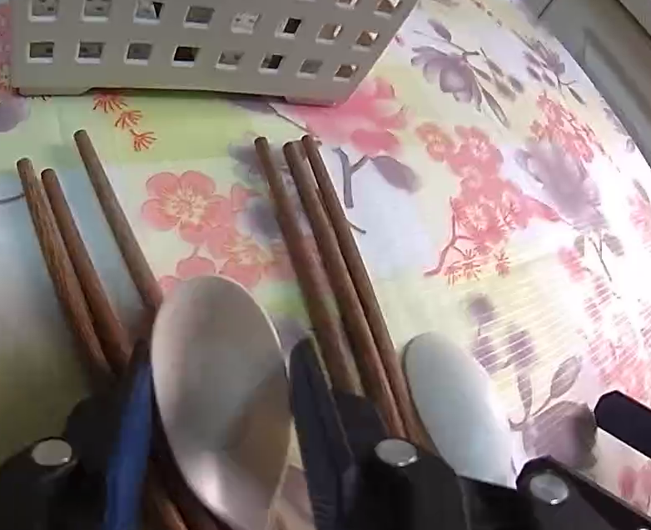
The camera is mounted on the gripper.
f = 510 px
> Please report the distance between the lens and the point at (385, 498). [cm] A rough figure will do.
approx. 8 centimeters
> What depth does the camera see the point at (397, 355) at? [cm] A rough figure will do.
approx. 17 centimeters
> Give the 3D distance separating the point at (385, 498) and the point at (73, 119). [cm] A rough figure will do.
approx. 15 centimeters
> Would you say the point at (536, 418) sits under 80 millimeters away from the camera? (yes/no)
no
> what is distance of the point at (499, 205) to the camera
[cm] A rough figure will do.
approx. 25 centimeters
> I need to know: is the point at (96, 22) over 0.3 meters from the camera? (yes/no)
no
